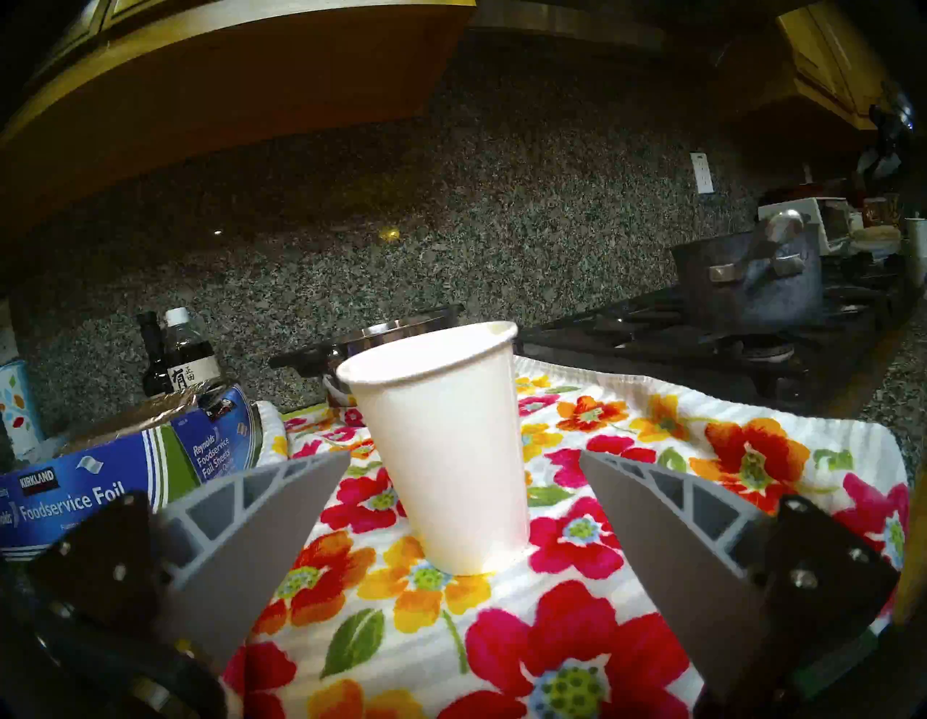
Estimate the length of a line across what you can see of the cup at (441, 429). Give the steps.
Physical size ≈ 12.0 cm
Edge pixels: (423, 334), (469, 574)
Size in the image = √((469 − 423)² + (574 − 334)²) = 244 px
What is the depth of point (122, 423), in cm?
26.8
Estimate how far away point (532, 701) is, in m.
0.096
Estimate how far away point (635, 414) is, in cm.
28.3
